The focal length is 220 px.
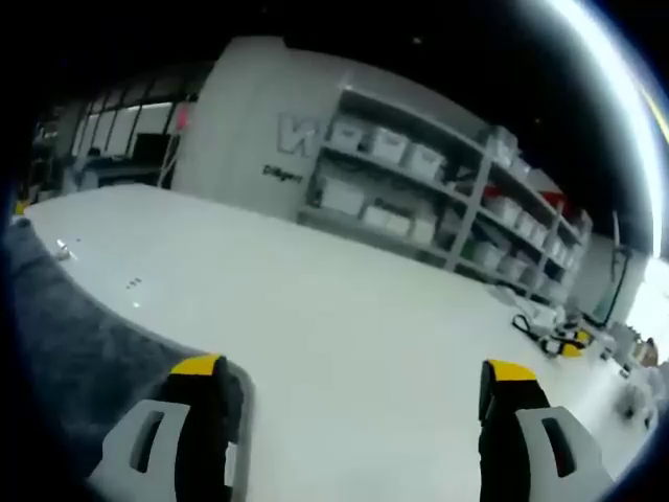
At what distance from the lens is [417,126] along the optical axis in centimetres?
176.2

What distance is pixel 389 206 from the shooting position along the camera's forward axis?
2.411m

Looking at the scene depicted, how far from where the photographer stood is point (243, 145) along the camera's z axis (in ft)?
6.590

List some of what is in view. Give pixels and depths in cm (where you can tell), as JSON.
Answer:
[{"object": "shelves", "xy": [439, 199], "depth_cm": 241.3}, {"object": "gray towel", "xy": [73, 345]}]

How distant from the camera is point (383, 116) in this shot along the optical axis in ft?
6.055

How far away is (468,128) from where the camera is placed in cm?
218.2

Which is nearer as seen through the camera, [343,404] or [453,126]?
[343,404]

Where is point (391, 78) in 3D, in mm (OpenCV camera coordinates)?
(509, -2152, 1946)

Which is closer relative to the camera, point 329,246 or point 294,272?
point 294,272

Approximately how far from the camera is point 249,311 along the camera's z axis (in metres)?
0.222

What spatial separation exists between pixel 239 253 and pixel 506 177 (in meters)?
2.656

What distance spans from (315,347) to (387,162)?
1702mm

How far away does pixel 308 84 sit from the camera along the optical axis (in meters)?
1.885

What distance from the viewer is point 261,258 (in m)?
0.369

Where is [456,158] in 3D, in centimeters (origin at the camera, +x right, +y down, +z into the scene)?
(127.5, -120.4, 220.9)

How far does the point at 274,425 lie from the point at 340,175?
7.808 ft

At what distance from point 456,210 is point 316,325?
2.697m

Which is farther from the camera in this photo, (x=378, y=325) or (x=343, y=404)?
(x=378, y=325)
